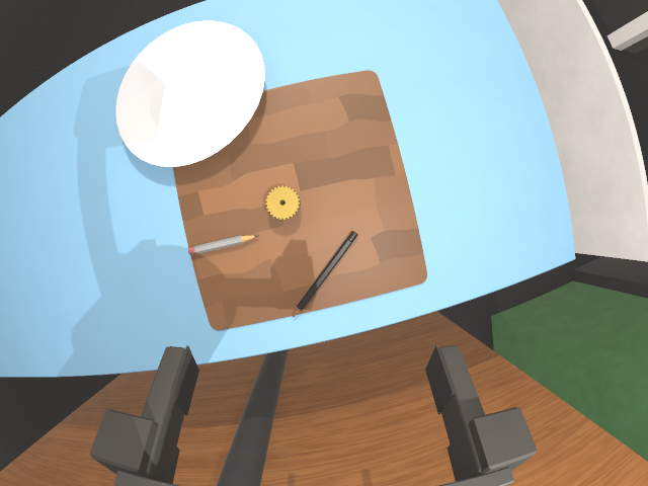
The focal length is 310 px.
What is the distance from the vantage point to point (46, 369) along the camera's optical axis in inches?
15.19

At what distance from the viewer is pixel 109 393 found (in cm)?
100.2

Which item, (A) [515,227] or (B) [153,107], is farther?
(A) [515,227]

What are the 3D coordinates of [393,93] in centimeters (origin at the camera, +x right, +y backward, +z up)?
(9.4, -38.0, 20.3)

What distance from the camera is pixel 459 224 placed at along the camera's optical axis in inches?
15.43

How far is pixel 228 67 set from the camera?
0.365 meters

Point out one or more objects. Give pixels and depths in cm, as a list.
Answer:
- pencil [326, 272]: 37.9 cm
- plate [189, 93]: 36.5 cm
- gear [280, 196]: 35.8 cm

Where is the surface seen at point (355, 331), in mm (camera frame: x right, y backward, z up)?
(42, -395, -117)

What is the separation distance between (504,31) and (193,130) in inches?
20.74

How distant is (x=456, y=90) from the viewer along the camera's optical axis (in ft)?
1.252

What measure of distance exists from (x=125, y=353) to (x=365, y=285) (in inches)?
14.93

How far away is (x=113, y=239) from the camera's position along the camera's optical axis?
37.9 cm

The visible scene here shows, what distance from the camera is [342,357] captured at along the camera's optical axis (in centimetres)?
104.8

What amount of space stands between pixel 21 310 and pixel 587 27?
43.12 inches

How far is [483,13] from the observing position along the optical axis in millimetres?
375

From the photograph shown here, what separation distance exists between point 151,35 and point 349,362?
1038 mm

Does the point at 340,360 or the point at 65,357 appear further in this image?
the point at 340,360

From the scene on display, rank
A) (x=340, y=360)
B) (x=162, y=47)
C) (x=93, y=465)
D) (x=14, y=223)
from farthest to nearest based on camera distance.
(x=340, y=360), (x=93, y=465), (x=14, y=223), (x=162, y=47)
